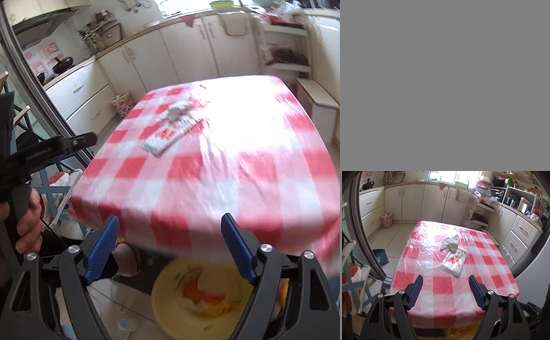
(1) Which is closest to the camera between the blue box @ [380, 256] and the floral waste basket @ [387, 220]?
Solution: the blue box
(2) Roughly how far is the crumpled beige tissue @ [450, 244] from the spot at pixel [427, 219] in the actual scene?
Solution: ~1.131 m
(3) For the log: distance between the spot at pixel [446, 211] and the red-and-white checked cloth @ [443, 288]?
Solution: ~1.263 m
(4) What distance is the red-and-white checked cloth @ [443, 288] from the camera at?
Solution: ~0.206 m
